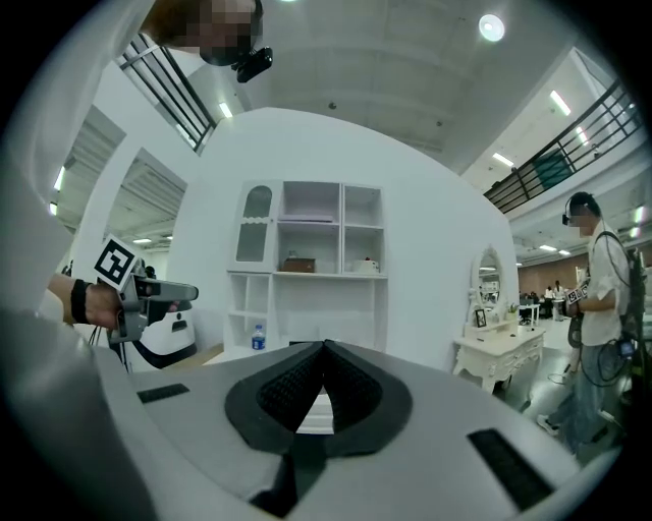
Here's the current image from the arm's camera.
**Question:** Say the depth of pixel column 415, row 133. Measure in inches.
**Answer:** 142.4 in

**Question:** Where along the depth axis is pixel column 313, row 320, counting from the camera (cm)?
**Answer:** 107.4 cm

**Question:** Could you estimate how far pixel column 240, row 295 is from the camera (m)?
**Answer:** 0.968 m

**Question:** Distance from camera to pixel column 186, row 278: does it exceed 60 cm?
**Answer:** Yes

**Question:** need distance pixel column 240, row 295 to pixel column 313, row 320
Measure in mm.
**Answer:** 540 mm

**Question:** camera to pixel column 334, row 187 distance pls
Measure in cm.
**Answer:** 104.1 cm

